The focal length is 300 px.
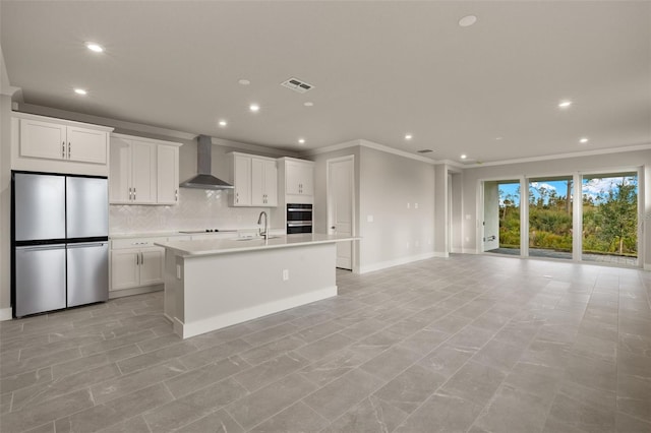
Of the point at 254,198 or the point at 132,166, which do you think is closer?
the point at 132,166

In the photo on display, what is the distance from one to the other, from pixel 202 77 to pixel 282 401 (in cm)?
325

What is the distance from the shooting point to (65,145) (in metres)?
3.87

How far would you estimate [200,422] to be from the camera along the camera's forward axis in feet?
5.77

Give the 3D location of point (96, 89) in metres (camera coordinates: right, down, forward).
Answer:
(-2.78, -1.53, 3.62)

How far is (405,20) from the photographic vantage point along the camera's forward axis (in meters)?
2.31

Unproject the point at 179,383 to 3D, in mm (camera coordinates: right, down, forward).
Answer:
(-1060, 1215, 2170)

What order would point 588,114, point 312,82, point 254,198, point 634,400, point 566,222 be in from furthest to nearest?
point 566,222, point 254,198, point 588,114, point 312,82, point 634,400

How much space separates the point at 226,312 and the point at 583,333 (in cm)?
374

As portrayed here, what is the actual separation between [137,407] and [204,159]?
14.9ft

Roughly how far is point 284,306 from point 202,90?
2.87 metres

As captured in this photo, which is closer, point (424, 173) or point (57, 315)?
point (57, 315)

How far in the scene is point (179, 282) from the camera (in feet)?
10.2

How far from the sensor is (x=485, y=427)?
173 centimetres

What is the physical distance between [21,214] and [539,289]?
23.7 feet

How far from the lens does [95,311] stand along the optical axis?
12.5 feet

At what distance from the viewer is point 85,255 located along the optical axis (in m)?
3.93

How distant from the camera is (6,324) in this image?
335 centimetres

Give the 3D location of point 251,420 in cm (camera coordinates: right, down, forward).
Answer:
(-44, 122, 178)

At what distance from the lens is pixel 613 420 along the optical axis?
1.79 m

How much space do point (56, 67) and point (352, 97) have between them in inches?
127

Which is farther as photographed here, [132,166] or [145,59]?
[132,166]

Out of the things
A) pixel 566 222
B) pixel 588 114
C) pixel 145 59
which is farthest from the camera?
pixel 566 222
